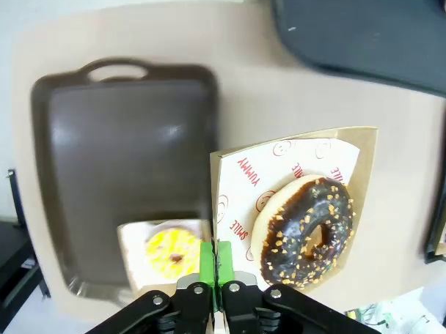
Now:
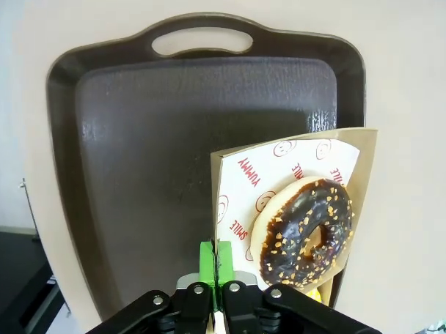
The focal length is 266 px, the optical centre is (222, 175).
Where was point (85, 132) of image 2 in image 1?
[51, 127]
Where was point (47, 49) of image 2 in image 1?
[30, 73]
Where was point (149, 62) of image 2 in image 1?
[88, 85]
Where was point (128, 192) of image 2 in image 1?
[74, 165]
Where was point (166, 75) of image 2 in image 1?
[97, 93]
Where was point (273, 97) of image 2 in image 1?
[160, 106]
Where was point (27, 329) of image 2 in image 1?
[4, 303]
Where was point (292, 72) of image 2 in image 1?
[172, 89]
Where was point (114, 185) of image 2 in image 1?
[66, 161]
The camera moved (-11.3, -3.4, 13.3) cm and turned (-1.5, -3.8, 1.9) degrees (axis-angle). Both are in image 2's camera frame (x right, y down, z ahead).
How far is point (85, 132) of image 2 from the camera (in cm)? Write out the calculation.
Same point in image 1: (51, 127)
Lens distortion: too large to triangulate
Depth by eye ≈ 23.0 cm
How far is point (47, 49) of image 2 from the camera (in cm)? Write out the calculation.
Same point in image 1: (30, 73)
Lens distortion: too large to triangulate
Depth by eye ≈ 20.6 cm
